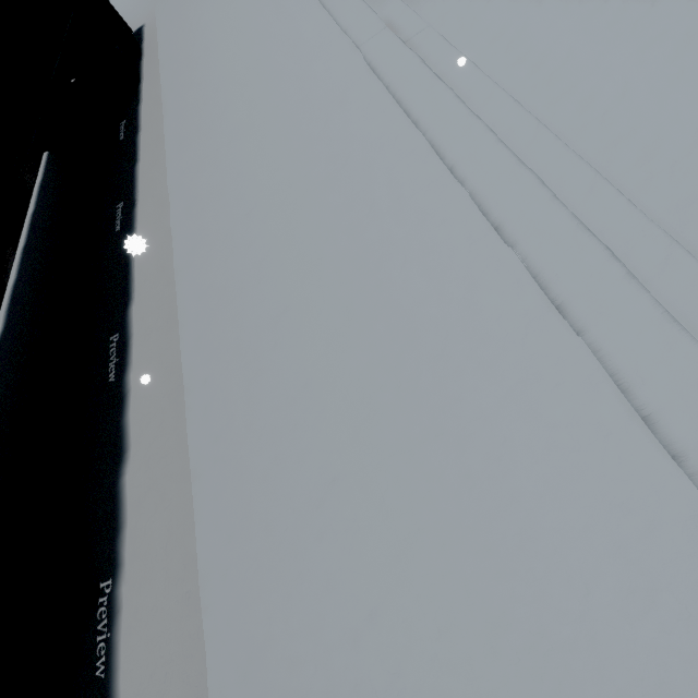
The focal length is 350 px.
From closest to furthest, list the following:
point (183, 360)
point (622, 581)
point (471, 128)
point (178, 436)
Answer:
point (622, 581), point (471, 128), point (183, 360), point (178, 436)

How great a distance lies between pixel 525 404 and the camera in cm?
174

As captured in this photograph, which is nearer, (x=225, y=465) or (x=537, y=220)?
(x=537, y=220)

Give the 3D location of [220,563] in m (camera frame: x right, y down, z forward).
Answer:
(-0.76, 1.27, 2.07)

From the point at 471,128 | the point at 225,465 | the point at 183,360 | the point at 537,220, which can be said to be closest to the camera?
the point at 537,220

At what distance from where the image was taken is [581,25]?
2.84 metres

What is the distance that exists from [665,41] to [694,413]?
9.09 feet

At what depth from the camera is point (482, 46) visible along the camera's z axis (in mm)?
3201

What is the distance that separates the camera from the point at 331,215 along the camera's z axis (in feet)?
9.12

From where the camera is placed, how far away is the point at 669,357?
1.56 meters

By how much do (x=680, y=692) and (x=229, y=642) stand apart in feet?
6.40

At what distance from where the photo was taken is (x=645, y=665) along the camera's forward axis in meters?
1.27

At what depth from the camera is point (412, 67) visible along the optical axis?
3.02 meters

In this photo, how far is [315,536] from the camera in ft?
6.28

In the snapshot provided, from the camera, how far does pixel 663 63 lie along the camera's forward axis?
242cm

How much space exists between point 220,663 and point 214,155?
173 inches

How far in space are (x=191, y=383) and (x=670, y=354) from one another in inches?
114

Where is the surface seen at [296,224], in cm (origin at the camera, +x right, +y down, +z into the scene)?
(-44, -104, 291)

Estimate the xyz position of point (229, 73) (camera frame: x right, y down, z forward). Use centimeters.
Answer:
(-154, -354, 449)

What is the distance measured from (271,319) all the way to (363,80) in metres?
2.49

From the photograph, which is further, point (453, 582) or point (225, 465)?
point (225, 465)

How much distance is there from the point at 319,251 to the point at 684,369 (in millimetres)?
2221

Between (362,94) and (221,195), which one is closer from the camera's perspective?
(362,94)
